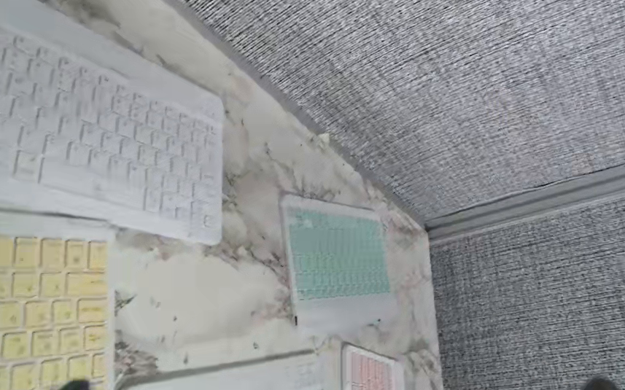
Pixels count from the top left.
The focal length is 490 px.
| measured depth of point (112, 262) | 15.1 inches |
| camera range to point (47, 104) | 14.3 inches |
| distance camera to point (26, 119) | 13.7 inches |
